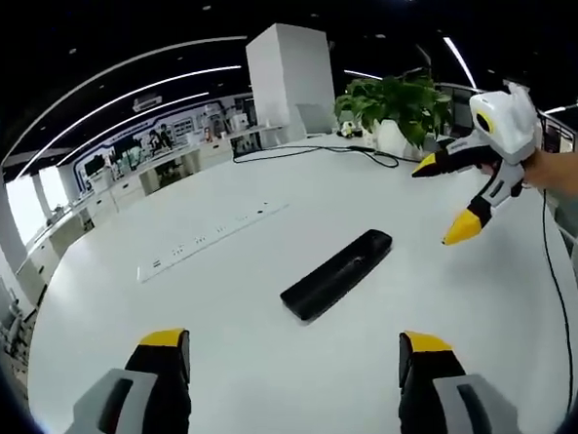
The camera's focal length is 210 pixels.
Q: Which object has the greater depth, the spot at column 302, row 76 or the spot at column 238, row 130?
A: spot at column 238, row 130
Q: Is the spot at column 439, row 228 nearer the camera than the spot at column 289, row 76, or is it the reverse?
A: spot at column 439, row 228
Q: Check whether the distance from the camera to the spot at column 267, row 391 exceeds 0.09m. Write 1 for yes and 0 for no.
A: 1
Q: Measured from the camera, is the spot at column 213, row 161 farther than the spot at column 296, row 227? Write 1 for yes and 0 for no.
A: 1
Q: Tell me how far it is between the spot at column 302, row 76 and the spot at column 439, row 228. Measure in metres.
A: 3.26
